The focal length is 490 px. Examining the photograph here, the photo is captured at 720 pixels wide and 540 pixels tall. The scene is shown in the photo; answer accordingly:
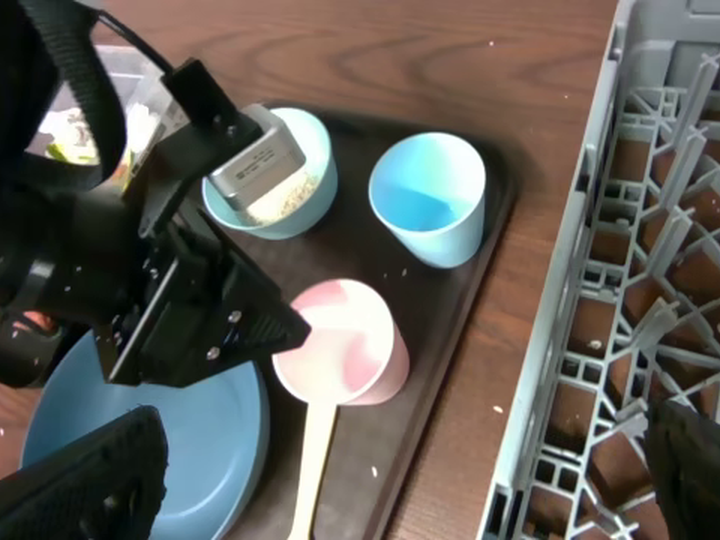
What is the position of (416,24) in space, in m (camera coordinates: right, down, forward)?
(0.059, -0.252, 0.493)

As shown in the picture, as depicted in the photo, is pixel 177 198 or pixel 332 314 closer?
pixel 177 198

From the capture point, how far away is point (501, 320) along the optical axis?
0.35 m

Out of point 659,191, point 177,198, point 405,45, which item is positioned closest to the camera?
point 177,198

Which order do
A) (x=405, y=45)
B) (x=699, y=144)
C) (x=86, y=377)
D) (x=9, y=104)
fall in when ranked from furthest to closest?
(x=405, y=45)
(x=86, y=377)
(x=699, y=144)
(x=9, y=104)

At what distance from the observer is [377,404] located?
1.158 feet

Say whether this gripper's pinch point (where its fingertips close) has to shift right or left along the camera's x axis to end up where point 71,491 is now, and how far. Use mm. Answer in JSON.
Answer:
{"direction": "left", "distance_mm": 48}

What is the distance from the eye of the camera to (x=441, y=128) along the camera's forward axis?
1.415ft

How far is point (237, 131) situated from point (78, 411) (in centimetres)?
31.7

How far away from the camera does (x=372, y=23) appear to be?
515 mm

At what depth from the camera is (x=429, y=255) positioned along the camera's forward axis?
34.4 centimetres

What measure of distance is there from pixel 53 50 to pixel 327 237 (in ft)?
0.92

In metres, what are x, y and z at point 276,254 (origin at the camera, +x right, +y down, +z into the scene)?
(-0.072, -0.014, 0.435)

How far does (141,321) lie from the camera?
0.657 feet

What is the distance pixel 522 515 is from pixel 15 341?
48.8cm

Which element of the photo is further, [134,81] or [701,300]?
[134,81]

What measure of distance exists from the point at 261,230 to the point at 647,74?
321 millimetres

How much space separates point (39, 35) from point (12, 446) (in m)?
0.43

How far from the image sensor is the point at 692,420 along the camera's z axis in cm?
8.2

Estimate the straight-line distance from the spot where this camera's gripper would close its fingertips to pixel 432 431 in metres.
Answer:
0.26

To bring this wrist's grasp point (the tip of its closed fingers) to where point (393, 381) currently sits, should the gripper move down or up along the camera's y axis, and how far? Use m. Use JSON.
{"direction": "down", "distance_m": 0.038}

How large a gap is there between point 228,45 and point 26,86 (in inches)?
18.43

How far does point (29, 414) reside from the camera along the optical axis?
46.4 centimetres

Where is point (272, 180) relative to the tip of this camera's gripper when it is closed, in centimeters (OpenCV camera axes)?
(-4.6, -7.5, 12.8)

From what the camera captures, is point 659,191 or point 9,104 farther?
point 659,191

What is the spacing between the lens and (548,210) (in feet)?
1.21

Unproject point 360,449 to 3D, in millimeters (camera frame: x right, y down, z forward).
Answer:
(1, 127, 345)
